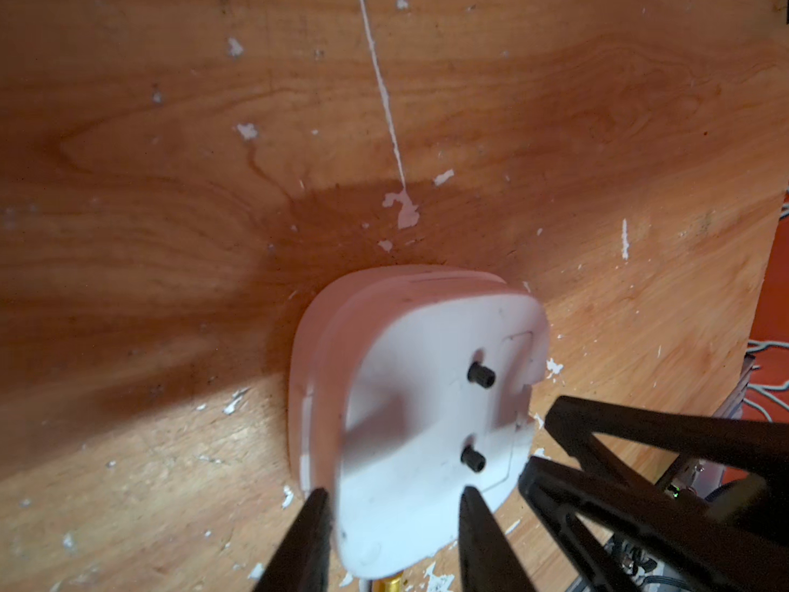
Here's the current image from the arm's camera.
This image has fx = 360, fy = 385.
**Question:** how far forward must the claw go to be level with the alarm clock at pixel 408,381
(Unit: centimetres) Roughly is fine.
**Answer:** 2

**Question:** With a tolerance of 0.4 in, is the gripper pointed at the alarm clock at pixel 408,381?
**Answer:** no

